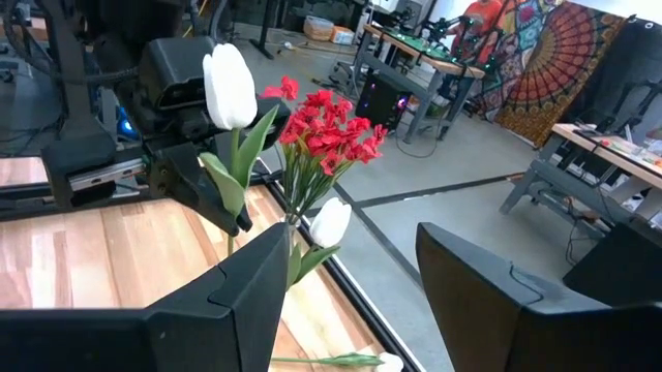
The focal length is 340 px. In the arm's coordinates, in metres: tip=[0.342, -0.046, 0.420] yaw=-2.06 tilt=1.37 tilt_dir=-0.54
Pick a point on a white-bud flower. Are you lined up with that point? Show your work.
White-bud flower: at (229, 87)
Where the gripper would land if lowered vertically: below the picture
Offset right in the picture ≈ -0.070 m
Offset up in the picture ≈ 0.103 m
Picture right, in the arm's axes = (cos(yaw), sin(yaw)) = (cos(-2.06), sin(-2.06)) = (-0.470, -0.883)
Picture up, in the arm's axes = (-sin(yaw), cos(yaw)) = (0.883, -0.470)
Move = offset right × picture right + offset up × picture up = -0.070 × (-0.470, -0.883) + 0.103 × (0.883, -0.470) = (0.124, 0.013) m
New position = tip + move = (0.342, -0.046) + (0.124, 0.013) = (0.466, -0.033) m
Distance to move = √(0.124² + 0.013²) = 0.125 m
Lined up (within 0.02 m)? 0.125 ≥ 0.02, so no
